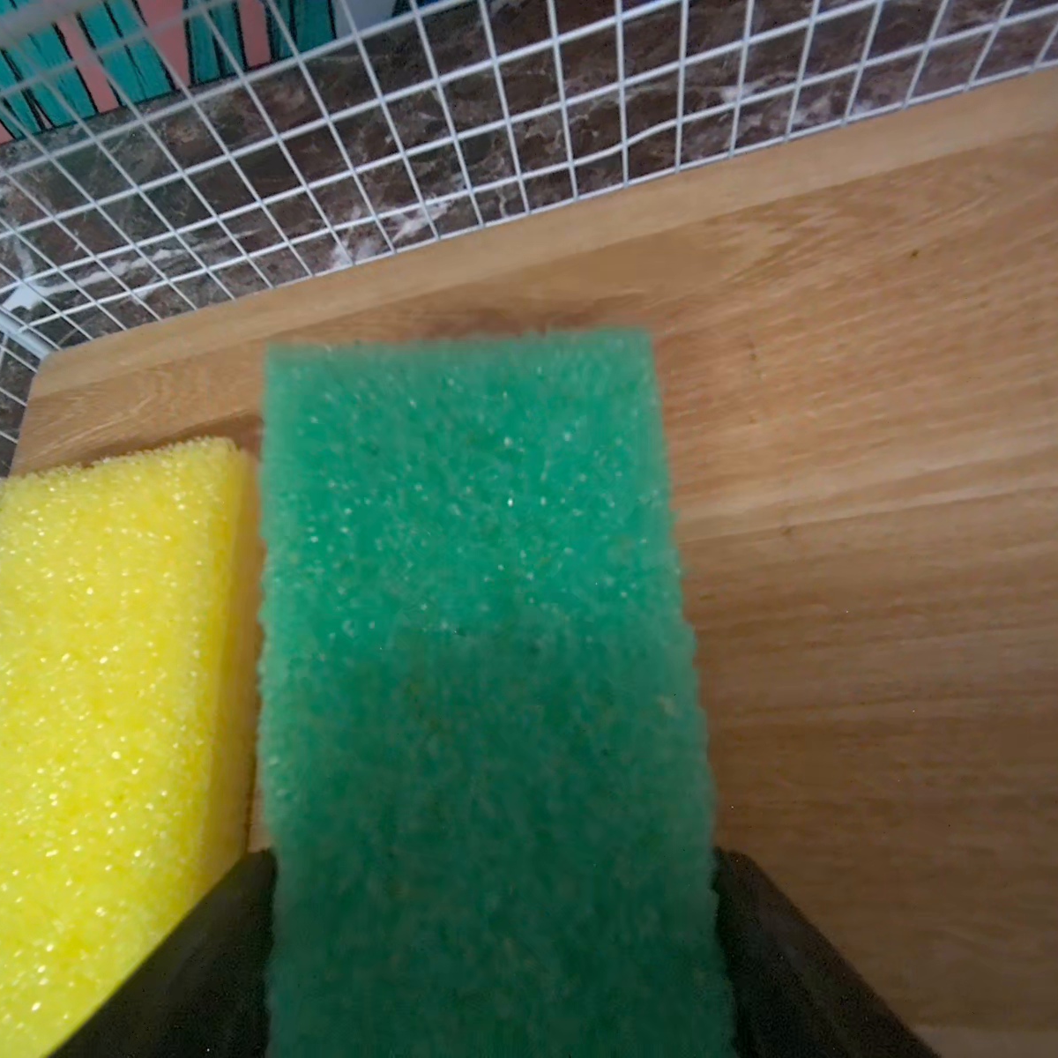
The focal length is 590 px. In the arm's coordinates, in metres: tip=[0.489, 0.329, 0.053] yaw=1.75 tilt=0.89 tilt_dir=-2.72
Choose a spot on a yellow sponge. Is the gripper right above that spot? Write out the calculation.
Yellow sponge: pixel (78, 716)
Spot straight below the gripper: (480, 887)
Gap right in the picture ~ -0.084 m
Gap up in the picture ~ 0.028 m
Picture right, in the arm's axes = (cos(yaw), sin(yaw)) = (cos(1.75), sin(1.75)) = (-0.178, 0.984)
Picture up, in the arm's axes = (-sin(yaw), cos(yaw)) = (-0.984, -0.178)
Move = gap right * picture right + gap up * picture up = -0.084 * (-0.178, 0.984) + 0.028 * (-0.984, -0.178) = (-0.013, -0.088) m
Goal = tip + move = (0.489, 0.329) + (-0.013, -0.088) = (0.476, 0.241) m
Length of the move = sqrt((-0.013)**2 + (-0.088)**2) = 0.089 m
Lined up (within 0.02 m)? 0.089 >= 0.02, so no
